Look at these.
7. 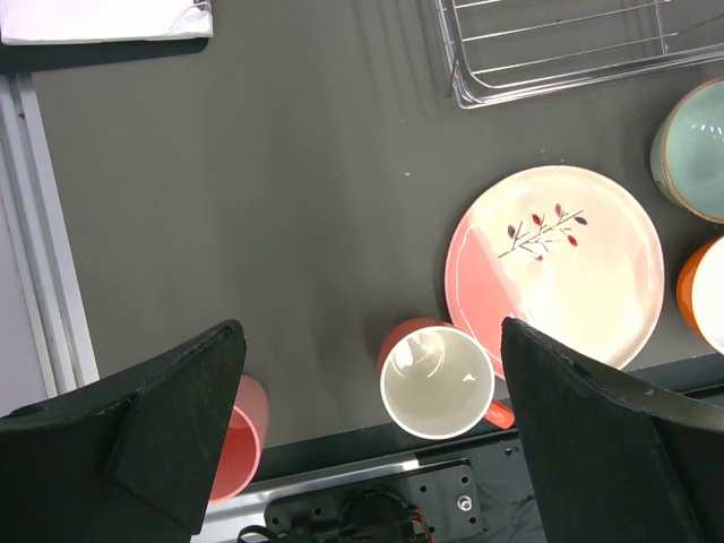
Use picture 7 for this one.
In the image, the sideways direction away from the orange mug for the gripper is left.
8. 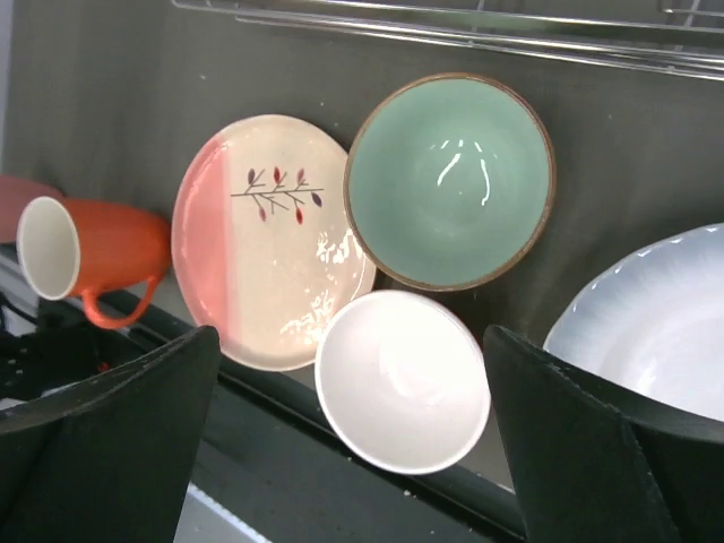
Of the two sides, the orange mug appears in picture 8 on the left.
